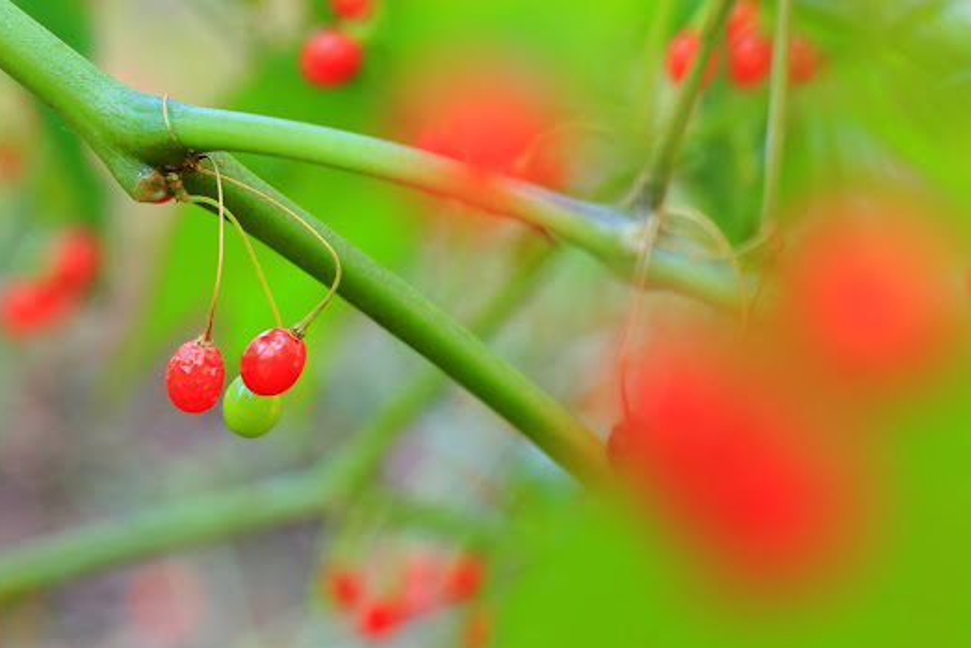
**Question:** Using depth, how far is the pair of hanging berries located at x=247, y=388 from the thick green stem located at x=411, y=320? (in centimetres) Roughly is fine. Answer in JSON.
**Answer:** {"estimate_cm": 3}

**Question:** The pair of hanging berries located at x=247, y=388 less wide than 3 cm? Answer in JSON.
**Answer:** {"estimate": true}

